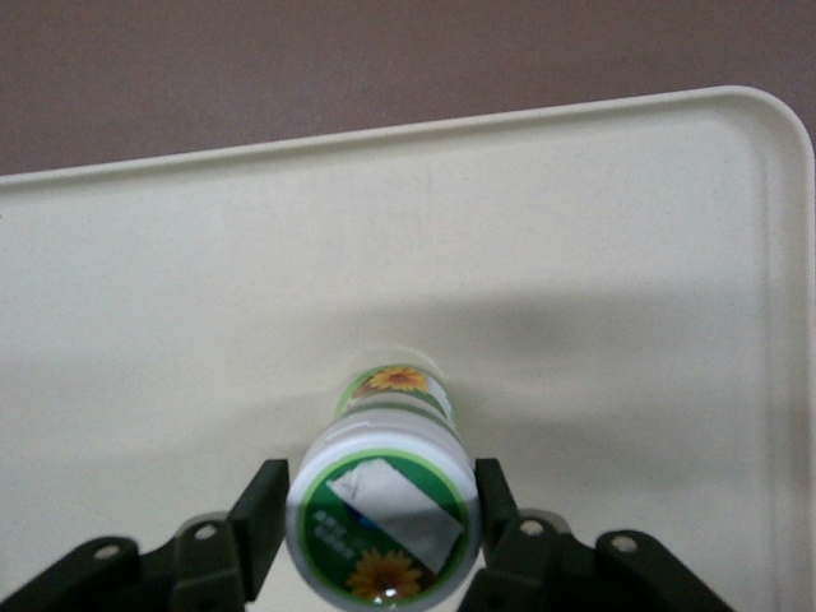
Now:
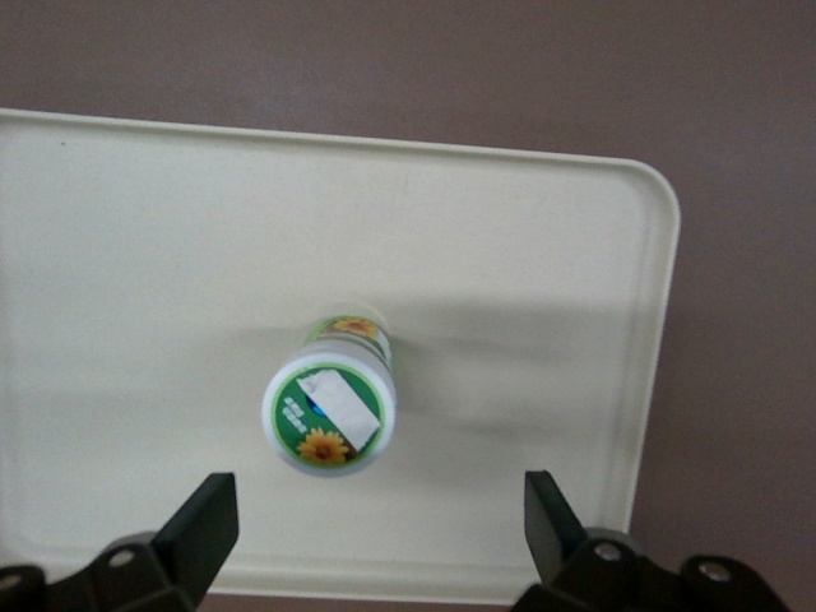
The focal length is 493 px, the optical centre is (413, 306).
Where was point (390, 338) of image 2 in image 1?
[446, 385]
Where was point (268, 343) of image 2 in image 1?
[291, 418]
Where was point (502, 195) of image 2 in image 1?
[559, 170]
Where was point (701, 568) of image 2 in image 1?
on the gripper
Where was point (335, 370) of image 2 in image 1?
[381, 459]
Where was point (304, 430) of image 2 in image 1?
[351, 555]
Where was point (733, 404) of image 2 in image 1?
out of view
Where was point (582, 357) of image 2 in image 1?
[705, 363]
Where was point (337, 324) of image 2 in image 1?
[373, 380]
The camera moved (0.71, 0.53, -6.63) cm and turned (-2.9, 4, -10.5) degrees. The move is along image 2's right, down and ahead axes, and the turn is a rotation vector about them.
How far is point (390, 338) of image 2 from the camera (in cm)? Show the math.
In image 1: (446, 385)
Lens distortion: small
Without the rotation = (446, 385) rotated by (2.9, -4, 10.5) degrees = (399, 361)
Parallax in y = 361 − 338 = 23 px
Pixels from centre = 361 − 306 = 55 px
Depth = (focal length × move down − pixels from centre × move ahead) / parallax = (493 × 0.53 − 55 × (-6.63)) / 23 = (261.29 − (-364.65)) / 23 = 625.94 / 23 = 27.2 cm
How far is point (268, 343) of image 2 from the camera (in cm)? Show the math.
In image 1: (291, 418)
Lens distortion: small
Without the rotation = (291, 418) rotated by (2.9, -4, 10.5) degrees = (239, 367)
Parallax in x = 239 − 268 = -29 px
Pixels from centre = 239 − 413 = -174 px
Depth = (focal length × move right − pixels from centre × move ahead) / parallax = (493 × 0.71 − (-174) × (-6.63)) / (-29) = (350.03 − 1153.62) / (-29) = -803.59 / (-29) = 27.7 cm
